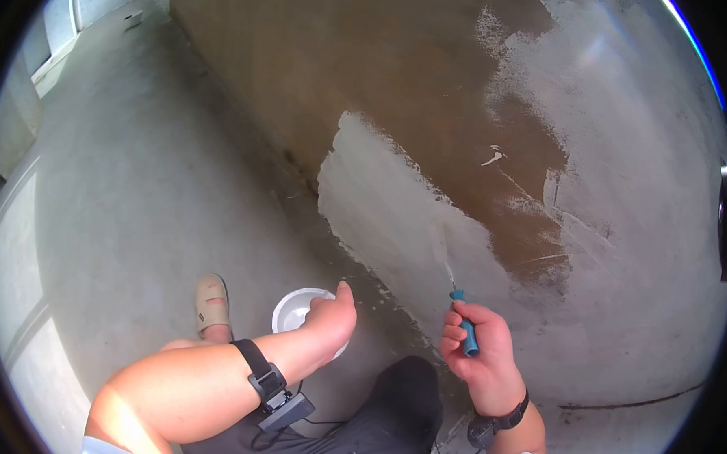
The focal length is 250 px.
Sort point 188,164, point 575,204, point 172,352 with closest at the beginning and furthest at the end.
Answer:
1. point 172,352
2. point 575,204
3. point 188,164

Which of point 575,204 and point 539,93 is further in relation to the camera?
point 575,204

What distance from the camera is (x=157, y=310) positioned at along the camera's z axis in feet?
1.777

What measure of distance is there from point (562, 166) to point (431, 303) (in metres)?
0.535

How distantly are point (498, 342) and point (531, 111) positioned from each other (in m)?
0.297

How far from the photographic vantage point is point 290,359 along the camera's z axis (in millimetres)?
235

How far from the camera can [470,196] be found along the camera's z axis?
0.405m

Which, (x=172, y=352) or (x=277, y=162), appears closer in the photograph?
(x=172, y=352)

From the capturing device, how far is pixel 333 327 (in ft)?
0.935

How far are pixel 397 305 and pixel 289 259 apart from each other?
40.2cm

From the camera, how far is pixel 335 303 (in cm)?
33.2

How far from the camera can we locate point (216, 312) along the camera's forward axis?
58.9 cm

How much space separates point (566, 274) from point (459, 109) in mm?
333

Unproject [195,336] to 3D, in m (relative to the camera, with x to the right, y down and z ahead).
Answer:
(-0.496, 0.328, 0.563)

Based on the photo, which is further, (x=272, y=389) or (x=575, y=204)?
(x=575, y=204)

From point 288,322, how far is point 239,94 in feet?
2.674

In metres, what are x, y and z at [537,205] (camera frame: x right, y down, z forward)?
(0.266, -0.032, 0.311)

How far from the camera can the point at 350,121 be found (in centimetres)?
50.5

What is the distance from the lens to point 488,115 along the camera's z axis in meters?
0.295

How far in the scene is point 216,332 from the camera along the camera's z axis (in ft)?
1.869

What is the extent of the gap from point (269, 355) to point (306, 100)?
0.559 metres

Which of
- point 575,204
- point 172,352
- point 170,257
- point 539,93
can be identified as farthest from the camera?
point 170,257

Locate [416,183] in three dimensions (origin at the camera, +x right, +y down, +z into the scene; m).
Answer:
(0.104, -0.085, 0.477)
